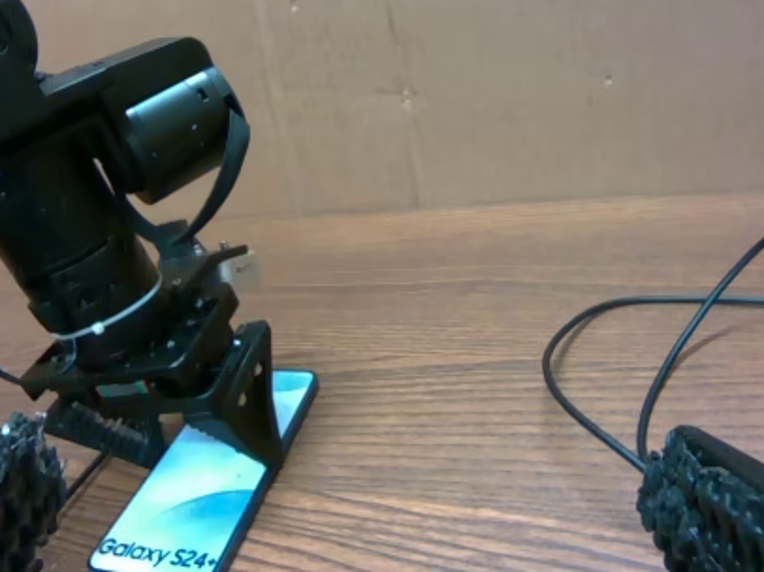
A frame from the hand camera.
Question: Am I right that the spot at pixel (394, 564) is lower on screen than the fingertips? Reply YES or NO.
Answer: YES

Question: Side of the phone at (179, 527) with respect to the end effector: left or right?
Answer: left

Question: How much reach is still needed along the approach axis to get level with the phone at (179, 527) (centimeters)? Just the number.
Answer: 15

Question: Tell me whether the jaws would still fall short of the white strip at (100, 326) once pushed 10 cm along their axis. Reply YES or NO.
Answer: YES

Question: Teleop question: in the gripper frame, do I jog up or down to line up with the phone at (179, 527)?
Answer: down

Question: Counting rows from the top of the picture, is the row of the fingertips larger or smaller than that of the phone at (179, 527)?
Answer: smaller

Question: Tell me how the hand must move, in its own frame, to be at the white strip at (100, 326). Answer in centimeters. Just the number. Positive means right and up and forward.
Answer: -12, -8, 16

